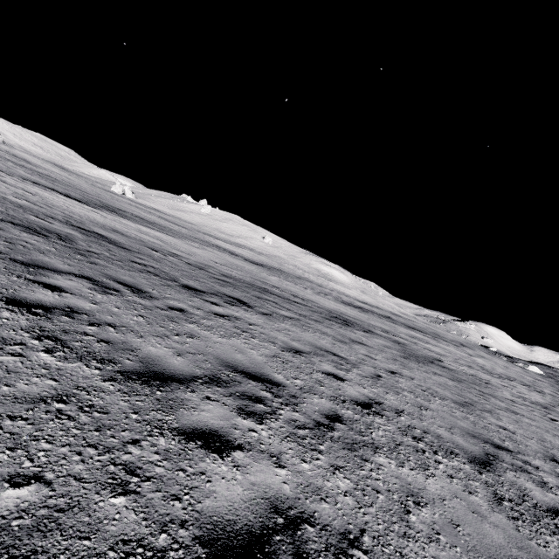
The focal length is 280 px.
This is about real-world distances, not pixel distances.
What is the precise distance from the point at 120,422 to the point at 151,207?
78.7 meters

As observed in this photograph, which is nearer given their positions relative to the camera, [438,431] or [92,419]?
[92,419]

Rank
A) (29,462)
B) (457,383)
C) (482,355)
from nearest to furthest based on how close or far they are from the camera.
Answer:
1. (29,462)
2. (457,383)
3. (482,355)

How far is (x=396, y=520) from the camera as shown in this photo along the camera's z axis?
2.83 meters

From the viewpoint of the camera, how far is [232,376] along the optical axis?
441 centimetres

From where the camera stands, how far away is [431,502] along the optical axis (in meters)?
3.34

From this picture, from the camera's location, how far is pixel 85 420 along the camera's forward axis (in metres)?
2.43

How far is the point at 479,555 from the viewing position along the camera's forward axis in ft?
9.29

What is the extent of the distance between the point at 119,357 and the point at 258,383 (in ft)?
6.87

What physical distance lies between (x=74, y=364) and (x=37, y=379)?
1.44ft

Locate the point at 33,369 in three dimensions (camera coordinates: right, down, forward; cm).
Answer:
(-244, 89, 278)

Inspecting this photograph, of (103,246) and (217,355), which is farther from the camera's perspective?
(103,246)

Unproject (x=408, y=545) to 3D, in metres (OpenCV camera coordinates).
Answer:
(1.19, 2.45, 2.58)

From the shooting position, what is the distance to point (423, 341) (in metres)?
25.6

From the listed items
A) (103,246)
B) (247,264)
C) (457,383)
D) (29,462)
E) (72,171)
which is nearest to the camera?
(29,462)

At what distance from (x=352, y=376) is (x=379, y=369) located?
7.71 feet

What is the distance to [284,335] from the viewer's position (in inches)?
319

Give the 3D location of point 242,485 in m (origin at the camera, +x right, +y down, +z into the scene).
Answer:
(-0.33, 1.81, 2.46)

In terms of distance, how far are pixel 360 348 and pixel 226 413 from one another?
844cm

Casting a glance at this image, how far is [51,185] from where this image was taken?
26234mm

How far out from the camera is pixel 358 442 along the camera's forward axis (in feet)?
13.2

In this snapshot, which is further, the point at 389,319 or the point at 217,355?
the point at 389,319

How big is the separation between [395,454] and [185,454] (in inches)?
124
